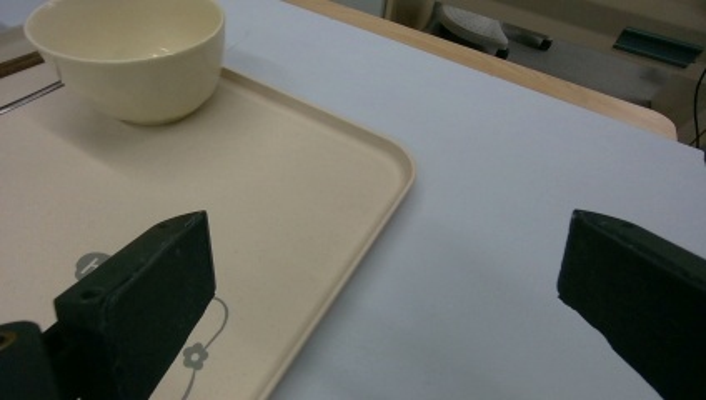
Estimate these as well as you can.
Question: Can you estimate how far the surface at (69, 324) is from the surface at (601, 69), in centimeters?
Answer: About 218 centimeters.

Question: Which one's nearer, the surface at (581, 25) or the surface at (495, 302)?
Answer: The surface at (495, 302).

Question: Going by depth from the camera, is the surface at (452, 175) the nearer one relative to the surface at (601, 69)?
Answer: Yes.

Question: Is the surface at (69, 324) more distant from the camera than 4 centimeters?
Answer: Yes.

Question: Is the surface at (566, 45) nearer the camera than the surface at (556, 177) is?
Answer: No.

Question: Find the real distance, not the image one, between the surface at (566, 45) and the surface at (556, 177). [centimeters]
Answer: About 200 centimeters.

